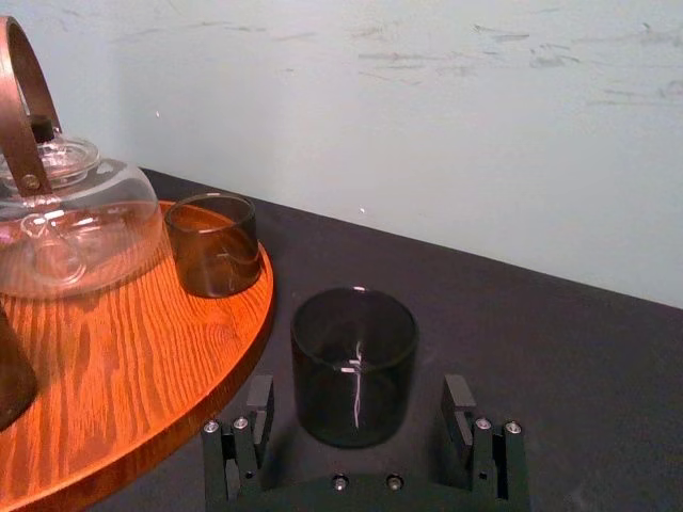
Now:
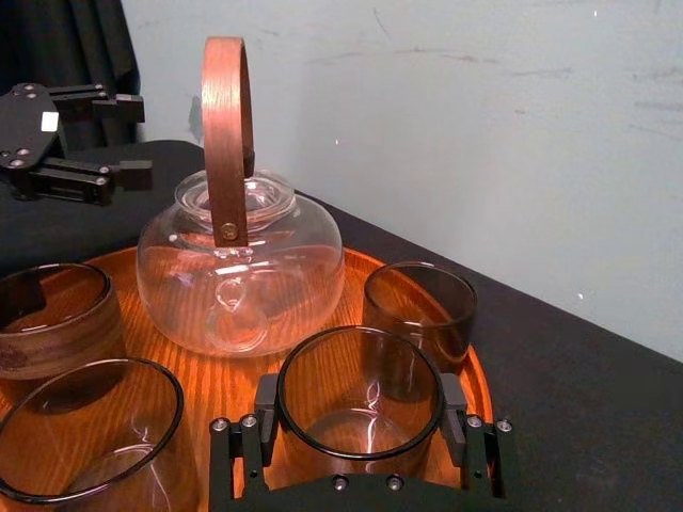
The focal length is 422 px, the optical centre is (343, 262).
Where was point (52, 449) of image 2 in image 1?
out of view
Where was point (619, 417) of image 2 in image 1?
[373, 281]
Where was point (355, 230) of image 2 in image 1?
[186, 190]
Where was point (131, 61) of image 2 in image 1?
out of view
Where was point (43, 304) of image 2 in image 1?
out of view
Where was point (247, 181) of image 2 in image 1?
[48, 145]
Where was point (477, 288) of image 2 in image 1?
[287, 218]
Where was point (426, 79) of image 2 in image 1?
[216, 49]
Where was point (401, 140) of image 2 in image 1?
[209, 104]
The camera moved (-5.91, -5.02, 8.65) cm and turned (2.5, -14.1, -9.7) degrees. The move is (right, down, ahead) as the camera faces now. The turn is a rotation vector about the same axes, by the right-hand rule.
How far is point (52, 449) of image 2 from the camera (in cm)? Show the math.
Match in image 1: out of view, so can't triangulate
Depth by eye ≈ 18.3 cm
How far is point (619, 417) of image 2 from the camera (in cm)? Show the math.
Match in image 1: (373, 281)
Lens distortion: small
With the camera's turn undone = (373, 281) rotated by (-2.5, 14.1, 9.7) degrees = (476, 315)
Shift in x = 476 - 619 = -143 px
Pixels from centre = 476 - 343 = 133 px
Depth = (focal length * move right - pixels from centre * move ahead) / shift = (422 * (-5.91) - 133 * 8.65) / (-143) = (-2494.02 - 1150.45) / (-143) = -3644.47 / (-143) = 25.5 cm
